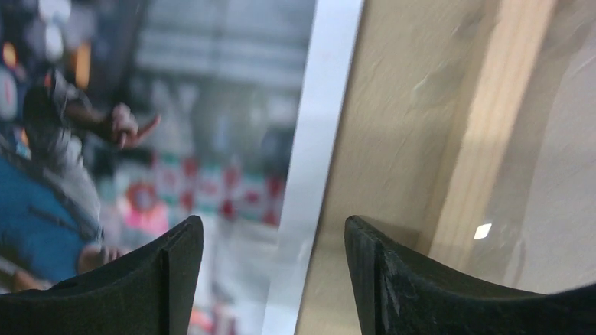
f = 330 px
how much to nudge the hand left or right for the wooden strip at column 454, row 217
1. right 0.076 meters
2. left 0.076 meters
1
